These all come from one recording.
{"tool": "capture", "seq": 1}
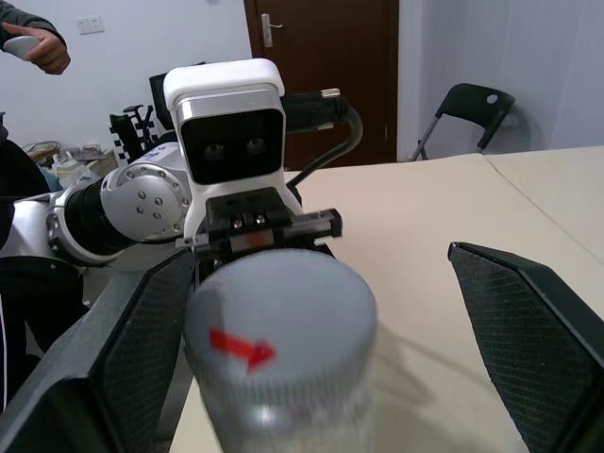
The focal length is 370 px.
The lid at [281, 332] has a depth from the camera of three inches.
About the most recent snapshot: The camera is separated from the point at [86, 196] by eleven inches.
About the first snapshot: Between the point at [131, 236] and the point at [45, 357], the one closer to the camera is the point at [45, 357].
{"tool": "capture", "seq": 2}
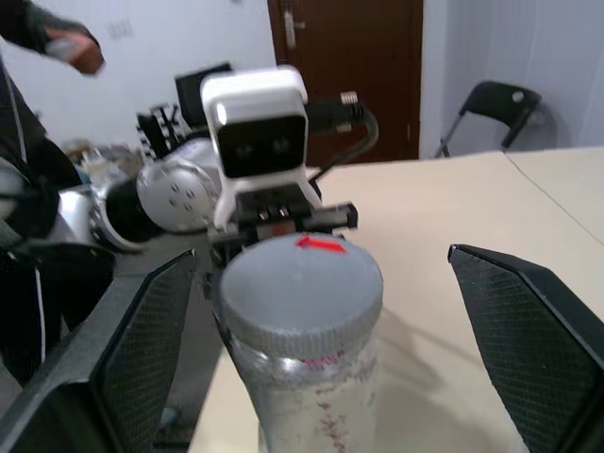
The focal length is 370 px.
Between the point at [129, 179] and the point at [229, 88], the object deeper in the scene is the point at [129, 179].
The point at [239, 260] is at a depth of five inches.
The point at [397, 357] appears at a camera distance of twelve inches.
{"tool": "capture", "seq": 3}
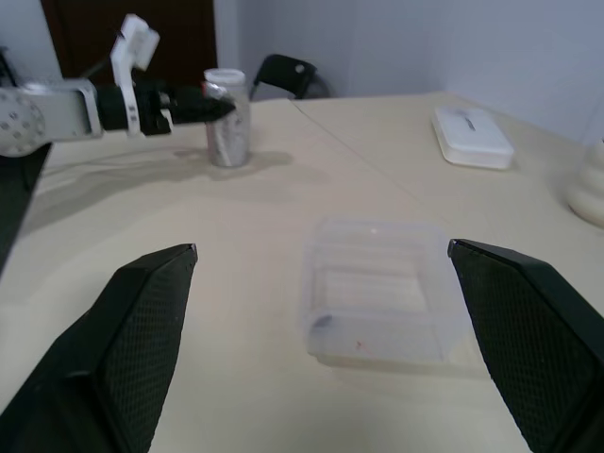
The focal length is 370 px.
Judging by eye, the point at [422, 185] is eighteen inches from the camera.
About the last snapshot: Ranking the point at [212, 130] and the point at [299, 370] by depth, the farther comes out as the point at [212, 130].
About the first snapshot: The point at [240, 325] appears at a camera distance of three inches.
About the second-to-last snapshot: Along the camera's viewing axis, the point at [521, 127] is forty-two inches out.
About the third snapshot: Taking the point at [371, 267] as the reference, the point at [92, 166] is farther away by six inches.
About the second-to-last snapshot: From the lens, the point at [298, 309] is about four inches away.
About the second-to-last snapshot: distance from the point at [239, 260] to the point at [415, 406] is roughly nine inches
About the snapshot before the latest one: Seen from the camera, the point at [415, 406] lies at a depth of eleven inches.
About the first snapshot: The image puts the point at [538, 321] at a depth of three inches.
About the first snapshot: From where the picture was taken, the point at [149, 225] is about ten inches away.
